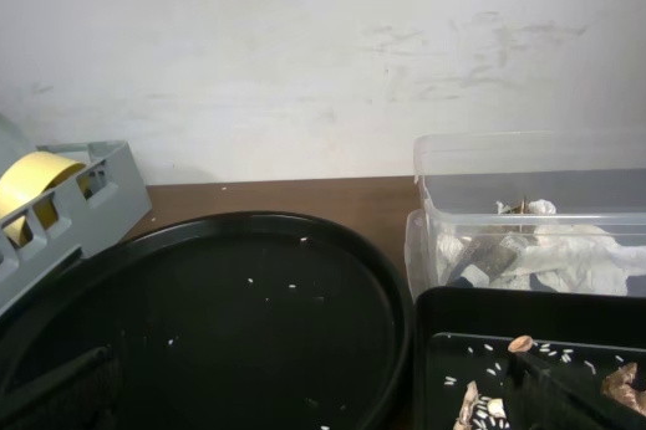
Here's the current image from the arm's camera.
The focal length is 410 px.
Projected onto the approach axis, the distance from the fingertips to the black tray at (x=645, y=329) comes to 15.7 centimetres.
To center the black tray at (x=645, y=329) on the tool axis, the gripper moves 23.8 centimetres to the right and 11.6 centimetres down.
